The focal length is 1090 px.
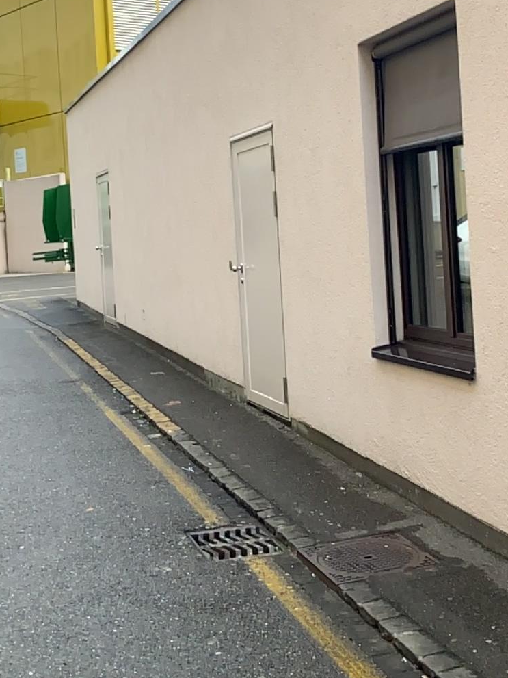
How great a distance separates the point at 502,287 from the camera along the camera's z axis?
15.4 feet

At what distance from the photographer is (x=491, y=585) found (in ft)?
15.4

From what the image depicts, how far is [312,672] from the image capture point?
392cm

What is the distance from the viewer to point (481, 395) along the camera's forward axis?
16.5 ft
